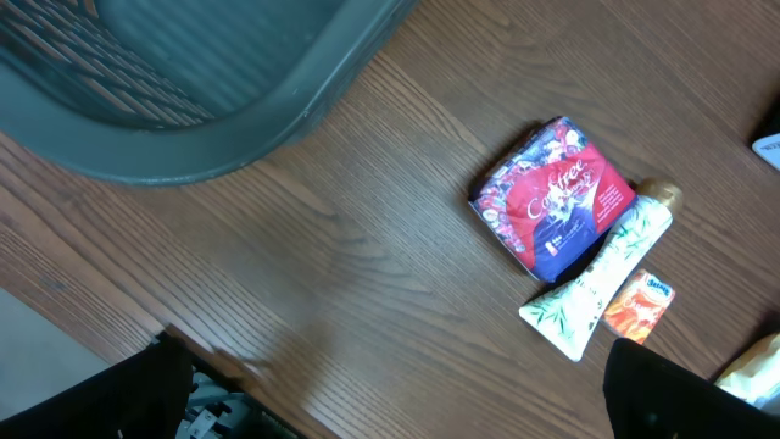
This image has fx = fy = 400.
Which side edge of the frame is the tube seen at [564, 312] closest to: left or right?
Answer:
right
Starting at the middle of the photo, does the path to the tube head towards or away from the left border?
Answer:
away from
